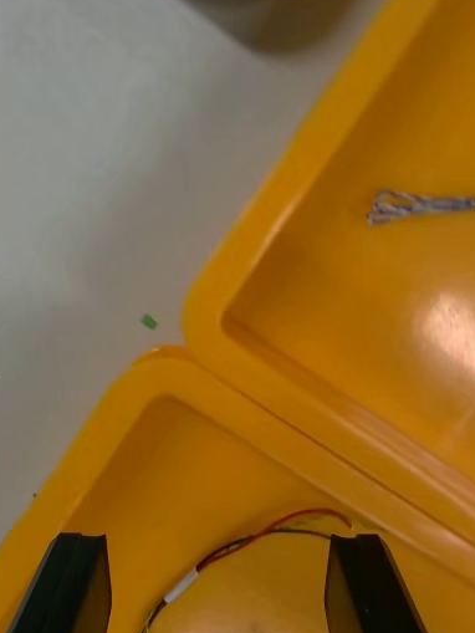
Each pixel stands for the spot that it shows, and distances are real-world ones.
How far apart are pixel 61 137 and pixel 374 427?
0.208m

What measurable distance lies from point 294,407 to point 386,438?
0.057 meters

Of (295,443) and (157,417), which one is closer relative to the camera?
(295,443)

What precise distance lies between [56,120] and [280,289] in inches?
5.51

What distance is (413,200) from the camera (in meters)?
0.259

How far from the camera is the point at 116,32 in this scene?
235 millimetres

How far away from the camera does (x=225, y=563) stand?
0.891 ft

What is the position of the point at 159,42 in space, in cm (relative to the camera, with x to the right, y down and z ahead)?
(-3.8, -13.5, 23.9)

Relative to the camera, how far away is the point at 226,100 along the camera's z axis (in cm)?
24.6

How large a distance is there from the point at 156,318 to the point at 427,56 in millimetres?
195

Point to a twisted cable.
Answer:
[432, 204]

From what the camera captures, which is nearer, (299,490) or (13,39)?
(13,39)

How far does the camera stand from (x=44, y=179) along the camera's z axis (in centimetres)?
23.5

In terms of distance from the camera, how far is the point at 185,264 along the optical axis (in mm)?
253

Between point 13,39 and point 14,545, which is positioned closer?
point 14,545

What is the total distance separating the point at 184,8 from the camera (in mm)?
238

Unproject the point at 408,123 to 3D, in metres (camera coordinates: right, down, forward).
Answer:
(0.089, -0.100, 0.255)

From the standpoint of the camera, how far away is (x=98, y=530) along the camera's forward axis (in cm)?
26.0
